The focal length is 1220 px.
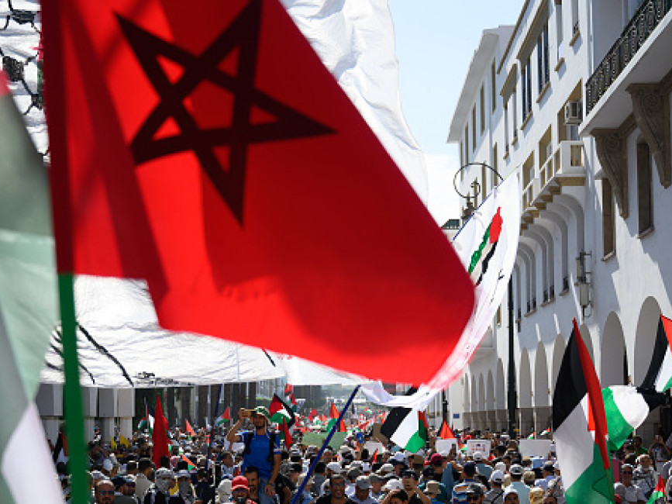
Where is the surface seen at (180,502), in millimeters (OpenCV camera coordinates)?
(-1598, 2571, 12469)

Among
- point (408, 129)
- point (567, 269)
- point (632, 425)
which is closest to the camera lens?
point (408, 129)

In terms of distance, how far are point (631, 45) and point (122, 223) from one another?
21893mm

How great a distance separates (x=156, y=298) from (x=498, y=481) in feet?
31.8

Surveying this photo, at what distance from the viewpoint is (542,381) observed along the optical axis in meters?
41.6

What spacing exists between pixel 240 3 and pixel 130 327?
15.6 feet

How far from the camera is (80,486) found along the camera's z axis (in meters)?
2.72

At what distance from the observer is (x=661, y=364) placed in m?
17.8

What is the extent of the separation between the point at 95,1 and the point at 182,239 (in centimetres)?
78

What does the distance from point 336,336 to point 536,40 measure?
37.8 meters

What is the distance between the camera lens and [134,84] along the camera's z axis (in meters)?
3.69

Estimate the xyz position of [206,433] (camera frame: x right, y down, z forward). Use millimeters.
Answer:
(-4044, 5654, 37992)

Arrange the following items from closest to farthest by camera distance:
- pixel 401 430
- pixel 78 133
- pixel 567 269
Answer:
pixel 78 133, pixel 401 430, pixel 567 269

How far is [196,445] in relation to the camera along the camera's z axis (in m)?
33.2

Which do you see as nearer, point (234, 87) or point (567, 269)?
point (234, 87)

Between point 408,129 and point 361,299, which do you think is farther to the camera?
point 408,129

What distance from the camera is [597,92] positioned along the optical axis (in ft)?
89.8

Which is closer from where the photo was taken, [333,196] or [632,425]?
[333,196]

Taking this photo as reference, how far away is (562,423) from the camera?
1014 centimetres

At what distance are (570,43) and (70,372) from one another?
31110 mm

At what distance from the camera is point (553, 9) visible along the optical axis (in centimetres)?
3663

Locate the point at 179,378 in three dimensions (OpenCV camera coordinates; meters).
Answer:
(-1.22, 0.98, 9.44)

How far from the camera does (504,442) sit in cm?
2898
